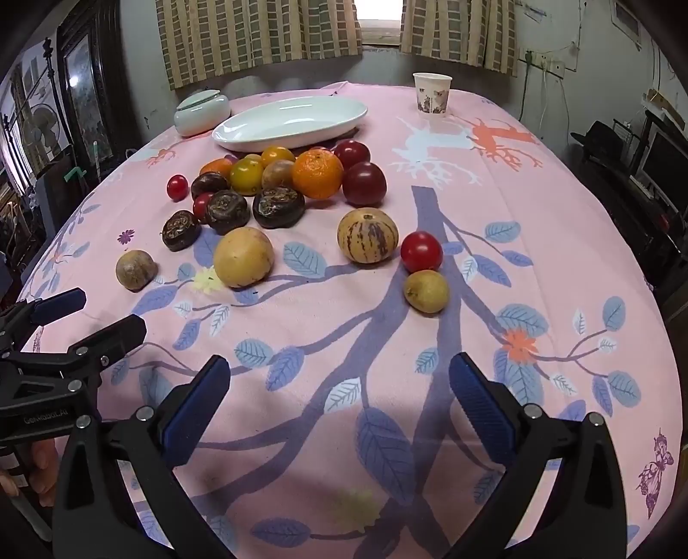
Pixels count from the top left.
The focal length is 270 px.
Is the spot at pixel [298, 389] further away from the camera than the spot at pixel [264, 463]? Write 1 for yes and 0 for no.
1

Is the spot at pixel [554, 255] further away from the camera than the spot at pixel [188, 393]? Write 1 for yes and 0 for no.
1

Is the spot at pixel [248, 71] further away from the camera than the spot at pixel [461, 212]? Write 1 for yes and 0 for no.
1

What's the as-the-crow-flies distance from the spot at pixel [298, 389] to the spot at pixel [461, 212]? Measure in inches. Number only.
8.0

How much distance separates the camera from the spot at pixel [260, 220]? Measure in inches. Number only.
8.5

Distance, the spot at pixel [264, 463] to the spot at pixel [248, 71]? Measure in inches. Number only.
53.2

